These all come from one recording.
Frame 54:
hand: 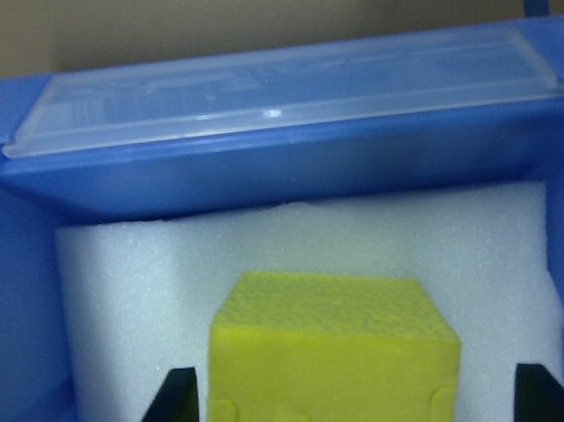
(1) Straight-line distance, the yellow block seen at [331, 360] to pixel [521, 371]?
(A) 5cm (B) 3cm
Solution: A
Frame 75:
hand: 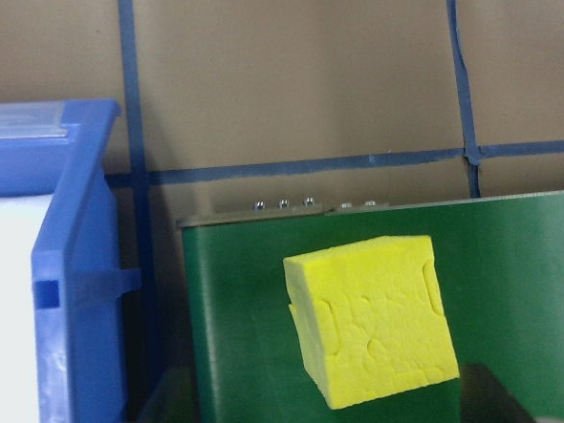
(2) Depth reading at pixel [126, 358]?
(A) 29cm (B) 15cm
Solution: A
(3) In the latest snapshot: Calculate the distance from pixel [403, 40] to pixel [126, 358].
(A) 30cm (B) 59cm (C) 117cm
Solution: A
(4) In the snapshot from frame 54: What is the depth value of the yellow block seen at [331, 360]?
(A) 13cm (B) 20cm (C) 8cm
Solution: A
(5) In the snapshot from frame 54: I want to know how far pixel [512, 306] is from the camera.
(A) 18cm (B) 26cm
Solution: A
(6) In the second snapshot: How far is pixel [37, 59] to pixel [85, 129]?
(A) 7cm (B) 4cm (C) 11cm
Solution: C
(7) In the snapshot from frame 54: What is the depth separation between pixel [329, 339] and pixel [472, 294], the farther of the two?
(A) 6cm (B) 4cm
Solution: A
